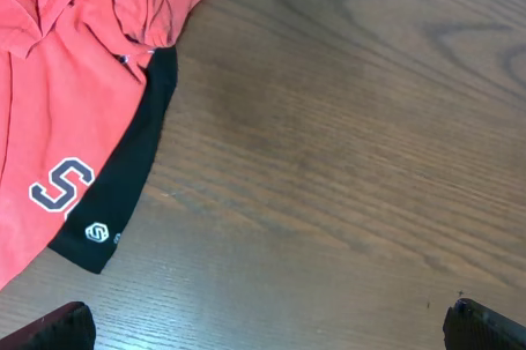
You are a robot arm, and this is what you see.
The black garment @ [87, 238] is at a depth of 32.4 cm.
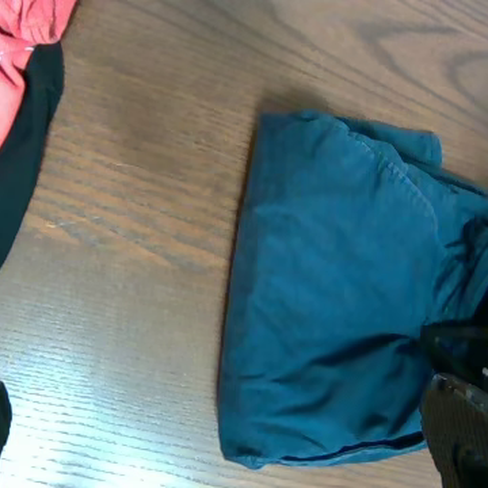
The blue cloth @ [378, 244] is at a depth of 38.5 cm.
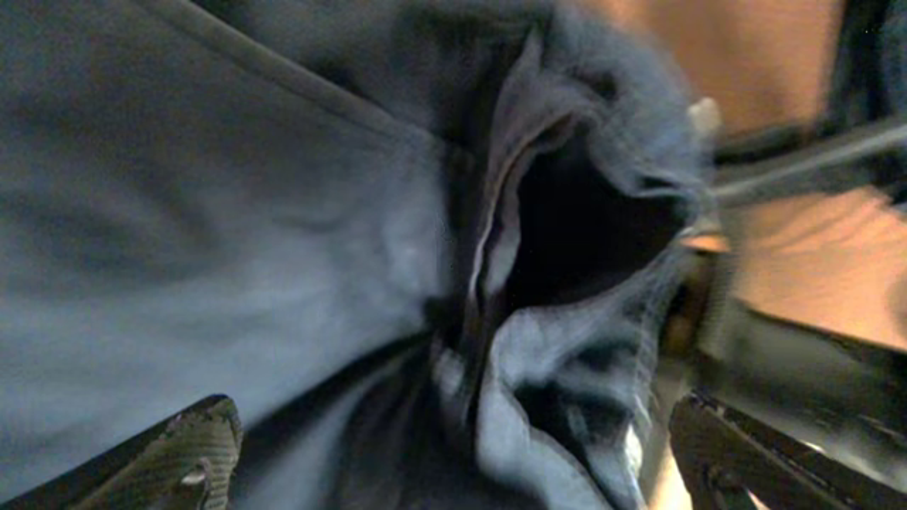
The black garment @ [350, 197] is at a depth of 19.9 cm.
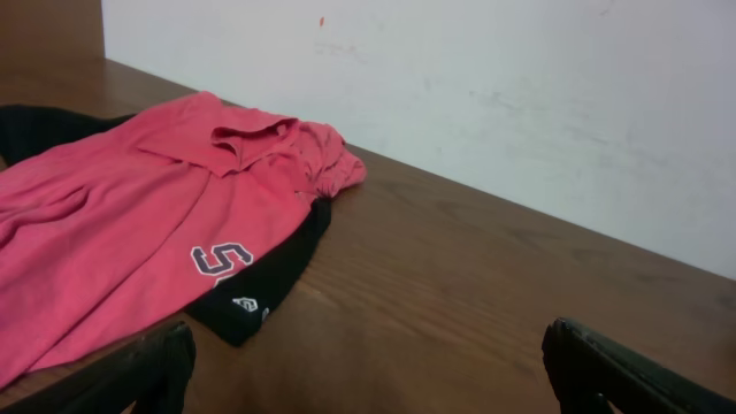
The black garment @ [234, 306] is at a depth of 28.0 cm.
